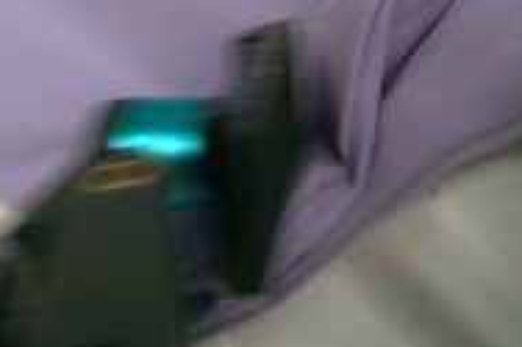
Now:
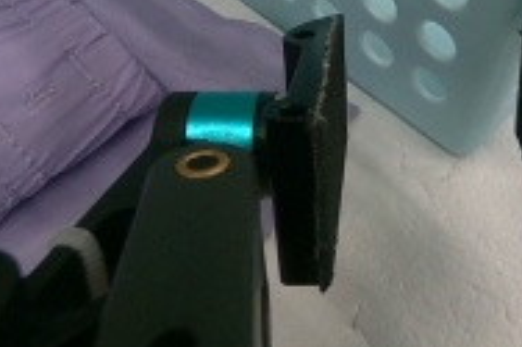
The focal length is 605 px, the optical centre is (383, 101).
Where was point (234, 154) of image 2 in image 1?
on the gripper
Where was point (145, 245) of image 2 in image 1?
on the gripper
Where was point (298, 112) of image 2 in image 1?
on the gripper
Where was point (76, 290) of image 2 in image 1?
on the gripper
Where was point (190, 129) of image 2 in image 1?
on the gripper
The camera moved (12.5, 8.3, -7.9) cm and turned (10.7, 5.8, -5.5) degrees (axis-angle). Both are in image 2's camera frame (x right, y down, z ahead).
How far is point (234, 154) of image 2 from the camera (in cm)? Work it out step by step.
Same point in image 1: it moves with the camera, so can't triangulate
Depth ≈ 7.7 cm
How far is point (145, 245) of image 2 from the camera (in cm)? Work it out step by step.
Same point in image 1: it moves with the camera, so can't triangulate
Depth ≈ 6.2 cm
